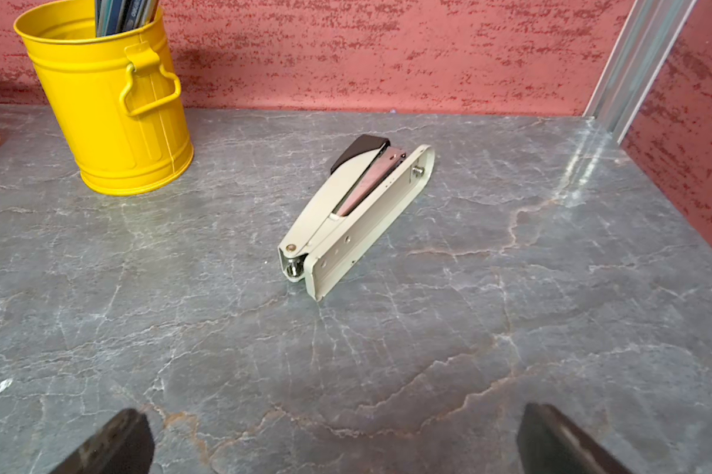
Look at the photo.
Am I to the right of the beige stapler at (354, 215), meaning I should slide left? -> No.
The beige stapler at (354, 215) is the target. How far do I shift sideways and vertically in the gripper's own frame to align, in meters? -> Right 0.01 m, down 0.03 m.
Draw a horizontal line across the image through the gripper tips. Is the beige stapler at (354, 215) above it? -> Yes.
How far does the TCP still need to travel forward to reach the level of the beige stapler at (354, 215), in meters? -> 0.16 m.
